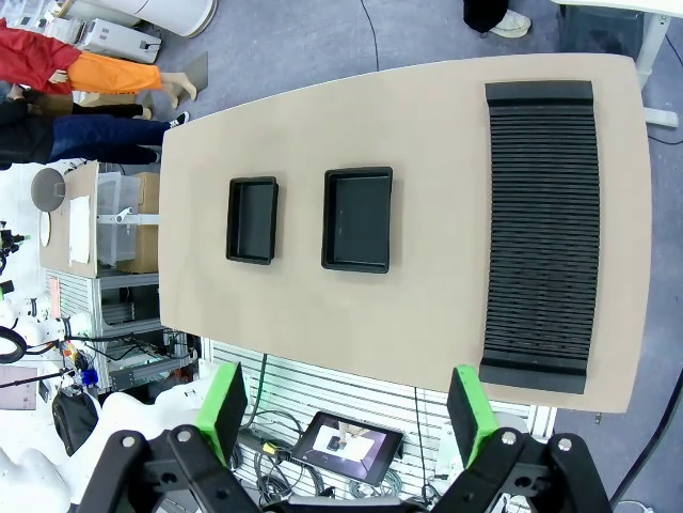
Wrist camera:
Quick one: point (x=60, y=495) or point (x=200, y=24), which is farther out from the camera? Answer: point (x=200, y=24)
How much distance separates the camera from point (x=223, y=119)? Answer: 900 millimetres
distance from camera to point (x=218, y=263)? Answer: 928 millimetres
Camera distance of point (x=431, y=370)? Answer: 664 millimetres
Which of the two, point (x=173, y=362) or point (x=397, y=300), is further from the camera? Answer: point (x=173, y=362)
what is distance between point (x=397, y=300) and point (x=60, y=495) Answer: 833 millimetres
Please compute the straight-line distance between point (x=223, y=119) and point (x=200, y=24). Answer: 1968 millimetres
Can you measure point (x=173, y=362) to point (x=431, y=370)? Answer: 1973 millimetres
